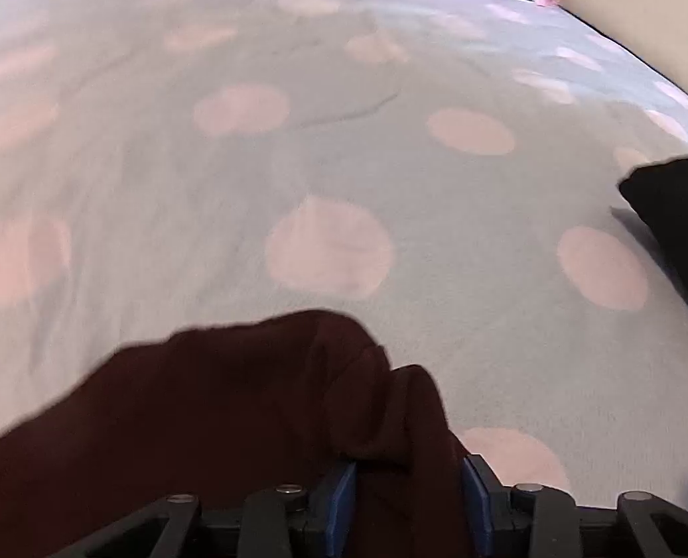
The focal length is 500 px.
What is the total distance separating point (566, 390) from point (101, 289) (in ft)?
0.712

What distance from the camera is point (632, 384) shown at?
0.213 metres

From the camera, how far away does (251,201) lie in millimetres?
256

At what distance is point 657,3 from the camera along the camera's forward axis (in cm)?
60.8

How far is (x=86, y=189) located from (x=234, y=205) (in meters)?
0.088

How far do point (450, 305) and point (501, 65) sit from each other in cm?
34.7

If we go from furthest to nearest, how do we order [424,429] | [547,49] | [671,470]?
[547,49] > [671,470] > [424,429]

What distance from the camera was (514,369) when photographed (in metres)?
0.209

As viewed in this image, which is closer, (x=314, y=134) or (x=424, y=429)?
(x=424, y=429)

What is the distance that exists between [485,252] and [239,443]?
0.546ft

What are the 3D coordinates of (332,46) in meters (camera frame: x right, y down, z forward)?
(-0.017, -0.213, 0.416)

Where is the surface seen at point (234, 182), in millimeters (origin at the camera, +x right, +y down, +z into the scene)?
(-61, -54, 265)

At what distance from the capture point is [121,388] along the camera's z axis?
161 millimetres

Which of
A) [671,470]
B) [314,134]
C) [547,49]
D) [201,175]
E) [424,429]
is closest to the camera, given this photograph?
[424,429]

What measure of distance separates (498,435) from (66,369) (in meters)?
0.180

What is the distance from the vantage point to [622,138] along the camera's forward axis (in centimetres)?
40.9

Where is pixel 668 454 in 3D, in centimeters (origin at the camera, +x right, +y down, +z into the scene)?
(15.4, 8.1, 18.8)

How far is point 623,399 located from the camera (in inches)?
8.14

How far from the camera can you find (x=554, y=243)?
0.275 m

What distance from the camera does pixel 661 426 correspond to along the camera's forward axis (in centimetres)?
19.8

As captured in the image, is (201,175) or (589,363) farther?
(201,175)

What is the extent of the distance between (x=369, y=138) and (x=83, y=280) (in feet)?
0.639

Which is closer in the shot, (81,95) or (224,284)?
(224,284)
